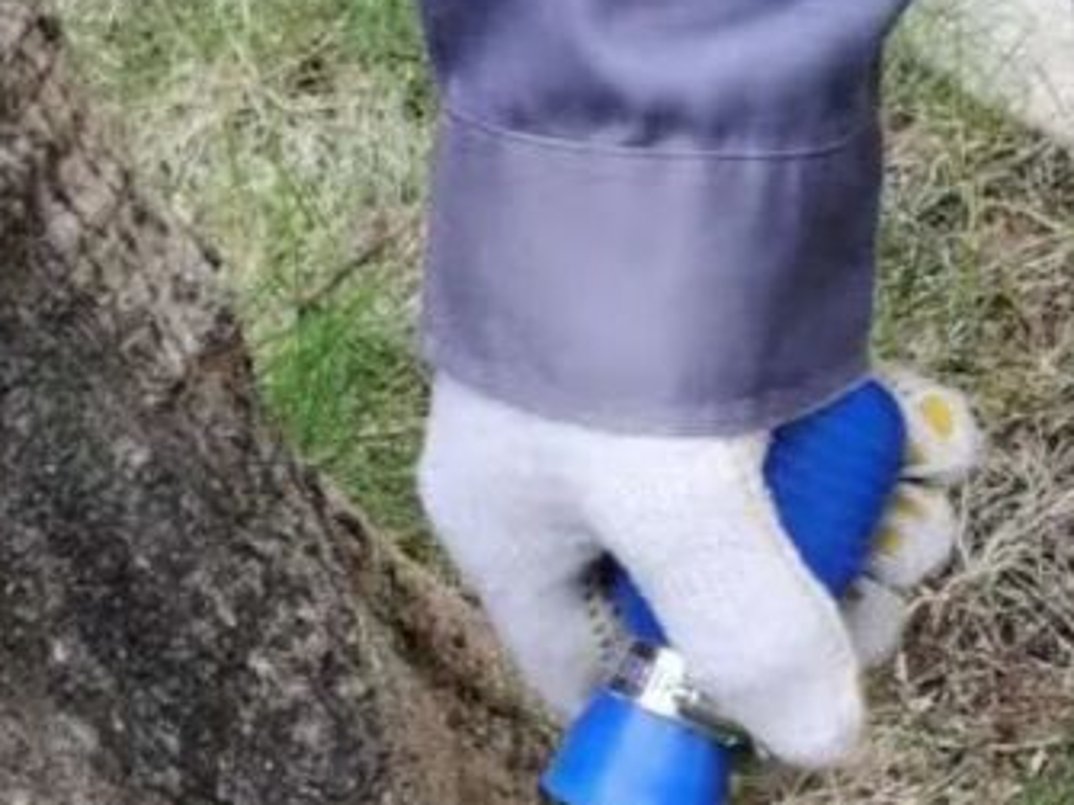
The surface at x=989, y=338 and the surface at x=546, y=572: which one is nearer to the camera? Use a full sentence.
Comparing how far the surface at x=989, y=338 and the surface at x=546, y=572 are from the camera, the nearer is the surface at x=546, y=572.
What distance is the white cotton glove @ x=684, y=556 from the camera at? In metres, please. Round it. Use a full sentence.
Along the camera's viewing axis, the white cotton glove @ x=684, y=556 is 0.98 meters out.
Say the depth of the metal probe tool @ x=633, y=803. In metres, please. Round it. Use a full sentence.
The distance between the lens and the metal probe tool @ x=633, y=803 is 1.00 meters.
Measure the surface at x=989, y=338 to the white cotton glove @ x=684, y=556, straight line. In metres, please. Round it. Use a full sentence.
Between the surface at x=989, y=338 and the white cotton glove @ x=684, y=556, the distance is 0.41 meters.
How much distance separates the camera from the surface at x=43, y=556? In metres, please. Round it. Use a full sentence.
The camera is separated from the surface at x=43, y=556 by 0.96 meters.
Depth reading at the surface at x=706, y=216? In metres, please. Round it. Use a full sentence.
Measured from the camera, the surface at x=706, y=216 is 0.96 meters away.
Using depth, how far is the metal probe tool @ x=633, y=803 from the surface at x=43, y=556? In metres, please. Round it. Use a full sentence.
A straight line from the metal probe tool @ x=633, y=803 to the surface at x=43, y=556 would be 0.14 meters long.
